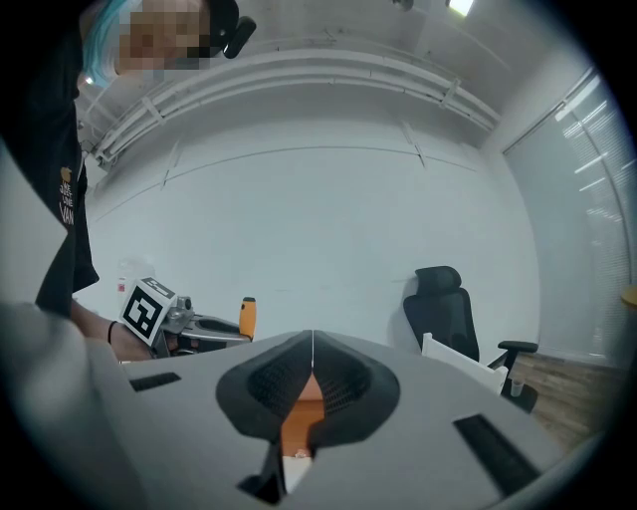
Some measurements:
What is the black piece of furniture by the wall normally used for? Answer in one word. Sitting
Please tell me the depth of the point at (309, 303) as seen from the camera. 0.866 m
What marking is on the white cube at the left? It has a black and white square code pattern on it.
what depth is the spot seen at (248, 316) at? 0.216 m
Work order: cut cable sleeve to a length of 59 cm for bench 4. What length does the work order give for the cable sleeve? The work order gives a length of 59 cm.
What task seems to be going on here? Gripping an orange object
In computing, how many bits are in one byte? Eight bits
